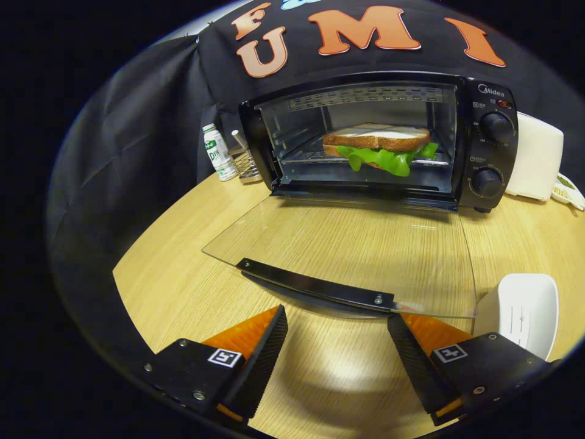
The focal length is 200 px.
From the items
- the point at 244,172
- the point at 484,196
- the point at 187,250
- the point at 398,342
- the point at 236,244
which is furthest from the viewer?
the point at 244,172

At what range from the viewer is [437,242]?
171 millimetres

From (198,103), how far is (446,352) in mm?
1227

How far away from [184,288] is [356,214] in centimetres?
27.7

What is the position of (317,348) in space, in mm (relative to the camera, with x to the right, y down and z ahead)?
(15, 124, 134)

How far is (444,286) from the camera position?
0.131m

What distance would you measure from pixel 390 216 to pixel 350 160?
0.096 metres

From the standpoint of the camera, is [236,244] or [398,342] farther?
[236,244]

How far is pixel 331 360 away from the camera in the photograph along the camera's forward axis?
0.121 meters

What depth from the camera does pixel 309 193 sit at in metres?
0.278

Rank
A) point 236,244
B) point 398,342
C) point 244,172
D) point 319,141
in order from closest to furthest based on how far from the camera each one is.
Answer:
point 398,342 < point 236,244 < point 319,141 < point 244,172

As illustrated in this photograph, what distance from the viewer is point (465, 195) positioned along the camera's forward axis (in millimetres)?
159

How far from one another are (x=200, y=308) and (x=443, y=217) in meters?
0.330

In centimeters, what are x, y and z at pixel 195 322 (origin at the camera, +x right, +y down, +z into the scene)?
(-12.9, 14.0, 19.6)

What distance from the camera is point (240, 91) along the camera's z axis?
2.386 ft

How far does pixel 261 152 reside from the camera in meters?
0.280

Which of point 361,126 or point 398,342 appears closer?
point 398,342

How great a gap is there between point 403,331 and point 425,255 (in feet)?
0.362

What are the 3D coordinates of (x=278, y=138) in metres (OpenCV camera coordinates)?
(-0.026, -0.139, 0.281)

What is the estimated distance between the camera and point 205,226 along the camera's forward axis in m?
0.368

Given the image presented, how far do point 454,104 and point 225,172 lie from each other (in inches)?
20.84

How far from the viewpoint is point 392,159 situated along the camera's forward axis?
6.57 inches
